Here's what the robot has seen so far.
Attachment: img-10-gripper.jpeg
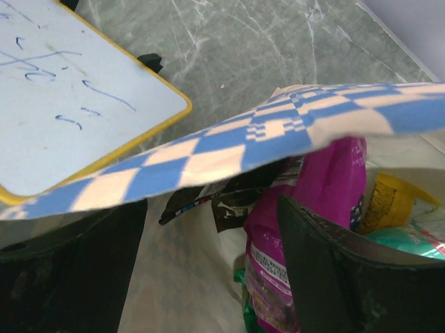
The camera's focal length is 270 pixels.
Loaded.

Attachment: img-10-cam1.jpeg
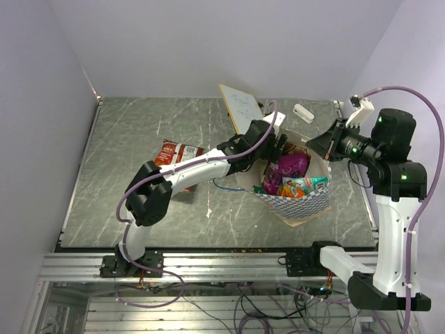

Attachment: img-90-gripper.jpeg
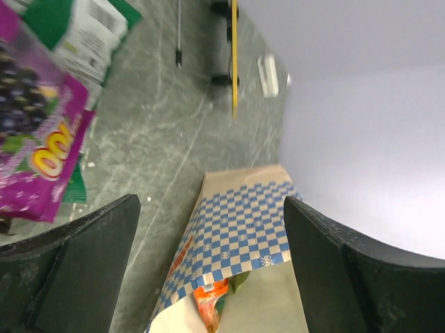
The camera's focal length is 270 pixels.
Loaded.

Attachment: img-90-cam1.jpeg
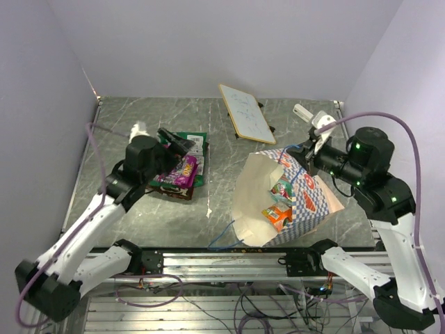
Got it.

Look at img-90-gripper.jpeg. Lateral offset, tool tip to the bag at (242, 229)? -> Right by 1.0 inches
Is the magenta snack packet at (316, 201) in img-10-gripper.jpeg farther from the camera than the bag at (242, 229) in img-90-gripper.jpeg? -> No
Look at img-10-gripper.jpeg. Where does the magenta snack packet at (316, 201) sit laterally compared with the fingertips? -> Right by 2.4 inches
